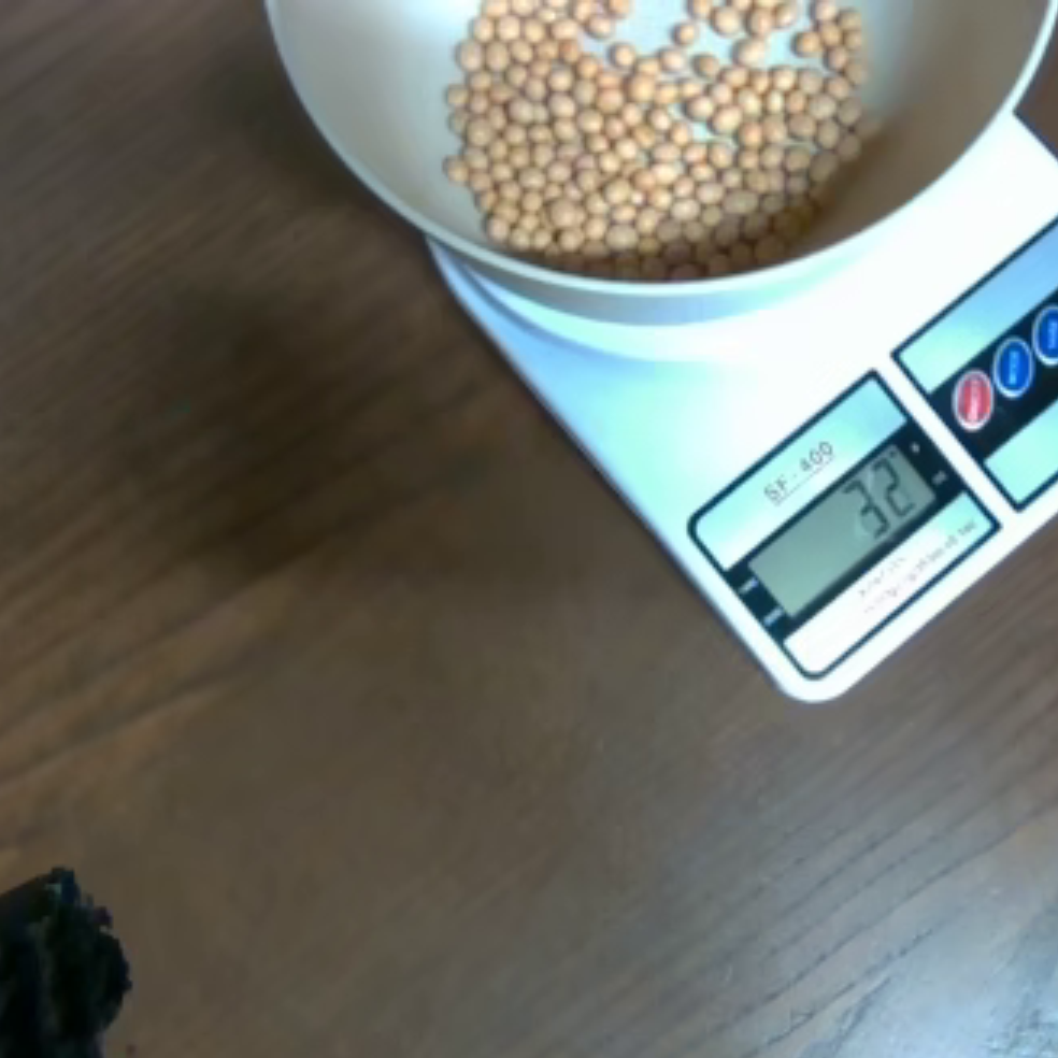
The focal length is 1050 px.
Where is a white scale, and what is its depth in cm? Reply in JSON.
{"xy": [843, 466], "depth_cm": 28.6}
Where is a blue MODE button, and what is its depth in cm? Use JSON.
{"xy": [1049, 324], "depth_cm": 28.9}
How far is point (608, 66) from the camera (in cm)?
27.8
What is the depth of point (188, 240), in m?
0.322
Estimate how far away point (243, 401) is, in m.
0.315
